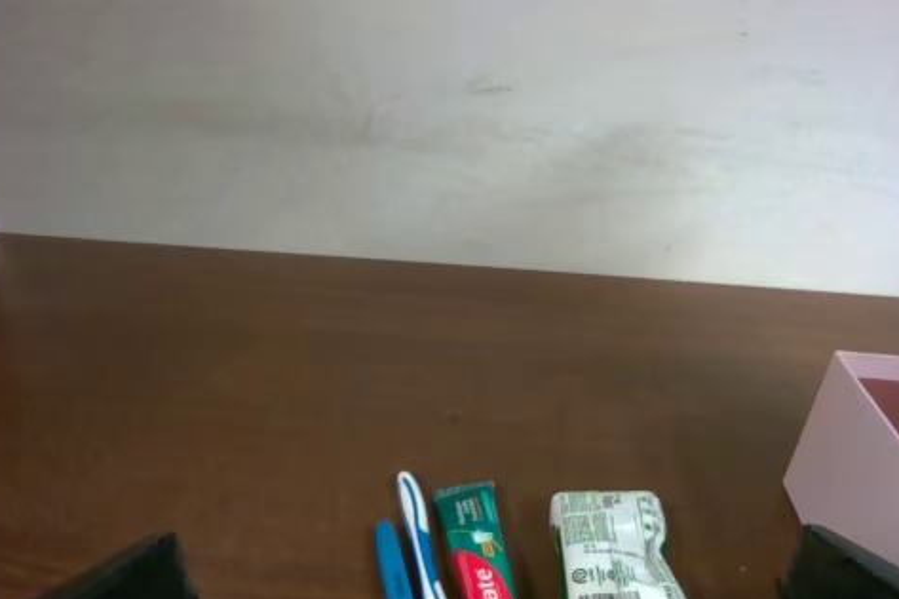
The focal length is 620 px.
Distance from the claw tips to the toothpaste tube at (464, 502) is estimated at 23.8 centimeters.
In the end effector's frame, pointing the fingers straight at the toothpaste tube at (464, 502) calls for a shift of 1.6 centimeters to the left and 14.7 centimeters down.
